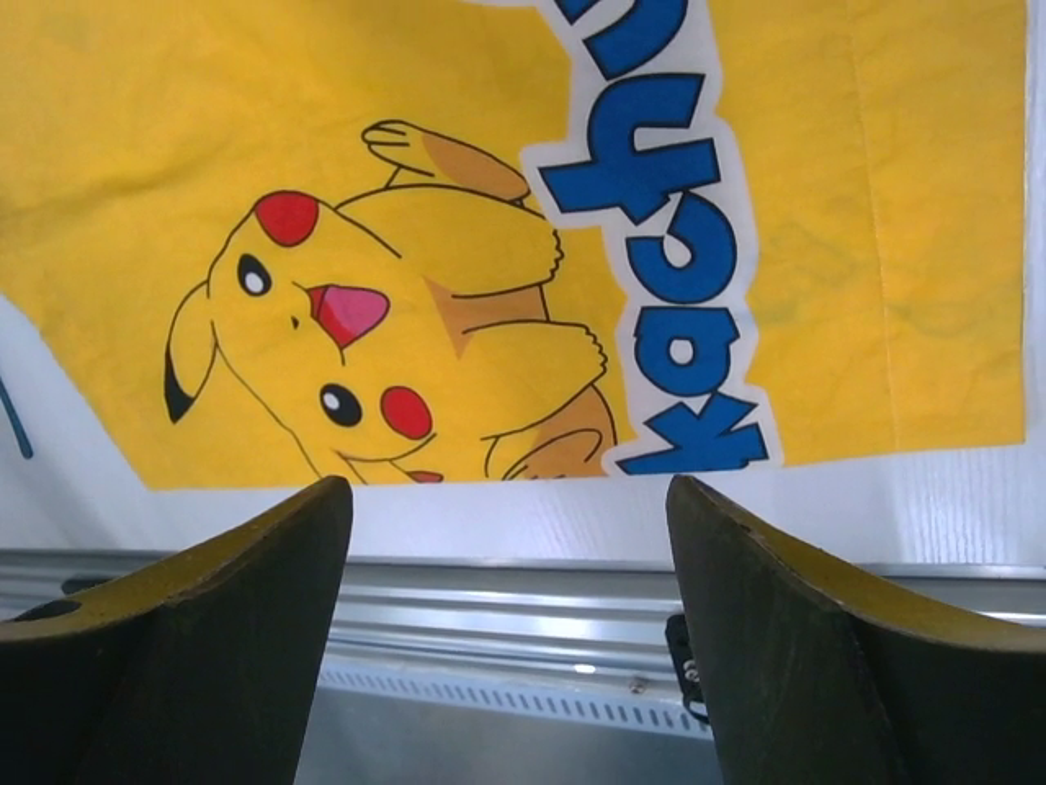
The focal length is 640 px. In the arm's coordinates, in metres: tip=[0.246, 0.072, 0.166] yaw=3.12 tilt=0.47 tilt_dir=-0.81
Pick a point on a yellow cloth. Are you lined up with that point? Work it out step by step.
Yellow cloth: at (151, 121)
Spot straight below the gripper: (631, 273)
Offset right in the image ≈ -0.243 m
Offset up in the image ≈ 0.047 m
Image right, in the arm's axes = (cos(yaw), sin(yaw)) = (cos(3.12), sin(3.12)) = (-1.000, 0.022)
Image up, in the arm's axes = (-sin(yaw), cos(yaw)) = (-0.022, -1.000)
Move = offset right × image right + offset up × image up = -0.243 × (-1.000, 0.022) + 0.047 × (-0.022, -1.000) = (0.242, -0.052) m
Target = tip + move = (0.246, 0.072) + (0.242, -0.052) = (0.488, 0.020) m
Length of the move = √(0.242² + (-0.052)²) = 0.248 m
Lined up (within 0.02 m)? 0.248 ≥ 0.02, so no
